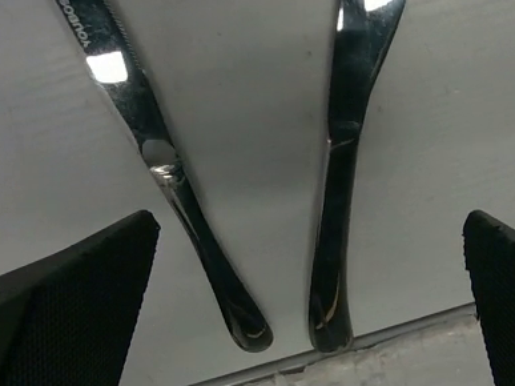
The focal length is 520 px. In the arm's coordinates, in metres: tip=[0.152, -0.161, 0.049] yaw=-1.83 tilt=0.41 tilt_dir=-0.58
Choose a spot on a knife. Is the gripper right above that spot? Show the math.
Knife: at (115, 67)
Where the gripper would land: (290, 171)
Error right in the picture ≈ -0.054 m
Error up in the picture ≈ 0.041 m
Picture right, in the arm's axes = (cos(yaw), sin(yaw)) = (cos(-1.83), sin(-1.83)) = (-0.256, -0.967)
Picture up, in the arm's axes = (-sin(yaw), cos(yaw)) = (0.967, -0.256)
Move = error right × picture right + error up × picture up = -0.054 × (-0.256, -0.967) + 0.041 × (0.967, -0.256) = (0.053, 0.042) m
Target = tip + move = (0.152, -0.161) + (0.053, 0.042) = (0.205, -0.119) m
Length of the move = √(0.053² + 0.042²) = 0.068 m
Lined up (within 0.02 m)? 0.068 ≥ 0.02, so no
